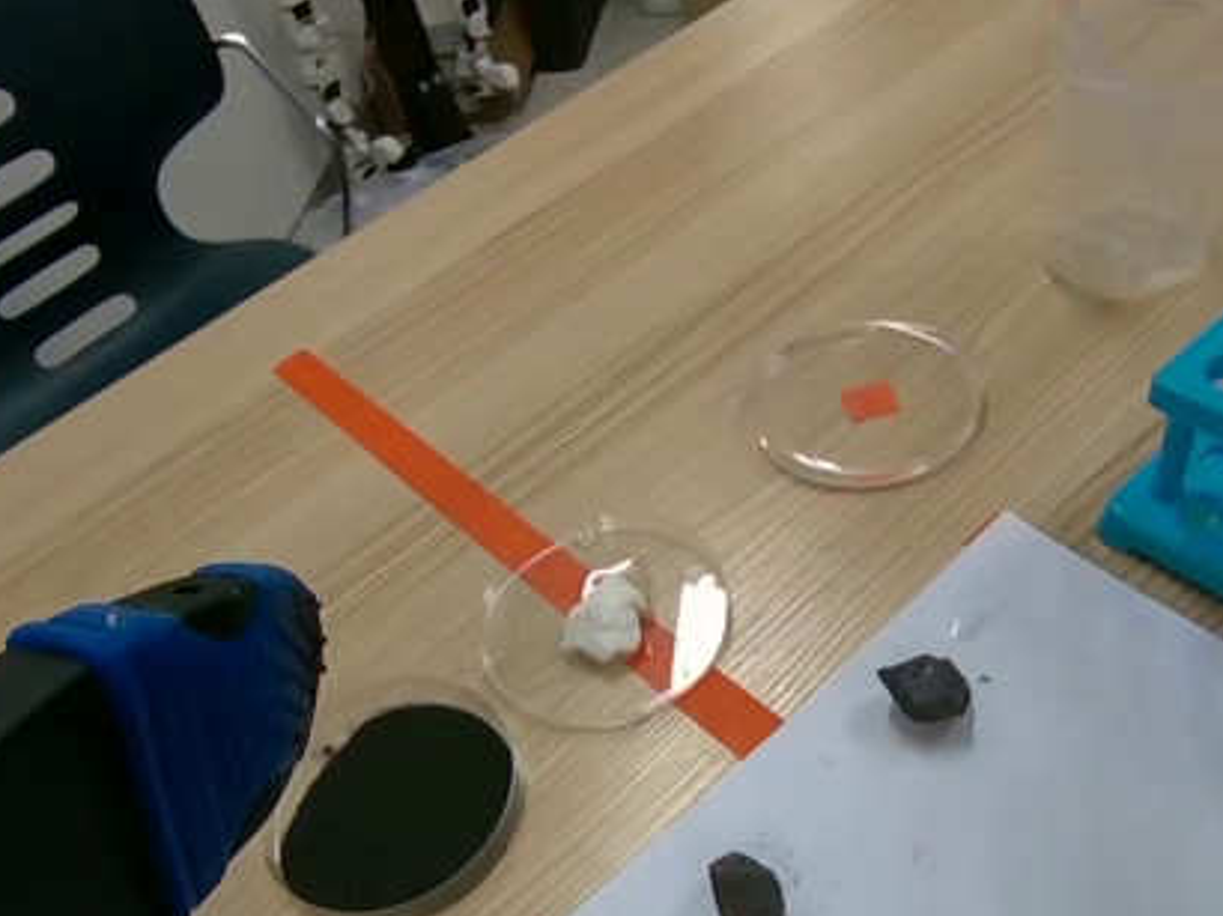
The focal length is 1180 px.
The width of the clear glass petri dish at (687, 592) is 92 mm.
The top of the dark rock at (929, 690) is 19 mm above the work surface.
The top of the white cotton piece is 15 mm above the work surface.
